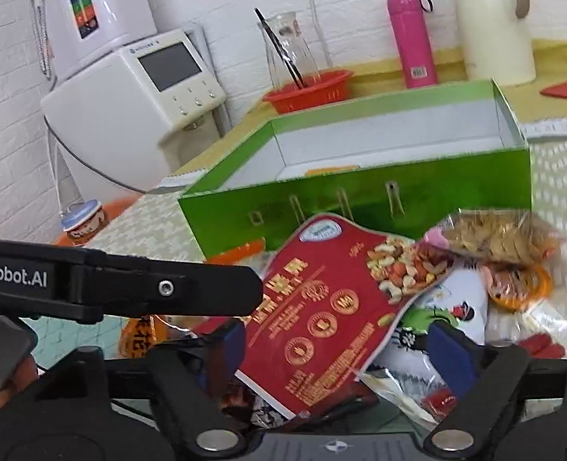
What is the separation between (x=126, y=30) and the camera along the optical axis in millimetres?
755

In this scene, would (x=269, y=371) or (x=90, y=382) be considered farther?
(x=269, y=371)

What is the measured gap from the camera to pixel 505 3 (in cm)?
49.8

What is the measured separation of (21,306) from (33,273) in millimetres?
11

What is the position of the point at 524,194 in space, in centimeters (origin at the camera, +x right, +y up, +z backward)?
(15.2, 2.3, -22.2)

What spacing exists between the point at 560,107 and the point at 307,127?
1.117 feet

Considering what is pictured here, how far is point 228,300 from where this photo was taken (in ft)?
0.45

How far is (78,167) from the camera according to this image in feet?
3.20

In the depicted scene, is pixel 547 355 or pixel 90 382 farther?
pixel 547 355

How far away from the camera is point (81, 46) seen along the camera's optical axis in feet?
2.58

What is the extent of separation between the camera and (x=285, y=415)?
163 millimetres

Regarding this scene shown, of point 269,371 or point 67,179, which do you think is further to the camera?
point 67,179

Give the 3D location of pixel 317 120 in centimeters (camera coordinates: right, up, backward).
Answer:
(3.9, 13.1, -46.6)

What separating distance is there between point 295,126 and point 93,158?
26.58 inches

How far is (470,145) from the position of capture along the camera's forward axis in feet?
1.29

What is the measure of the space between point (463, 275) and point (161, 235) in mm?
359

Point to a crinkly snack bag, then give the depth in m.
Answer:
(498, 236), 0.192 m

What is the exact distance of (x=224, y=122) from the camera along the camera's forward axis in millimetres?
989
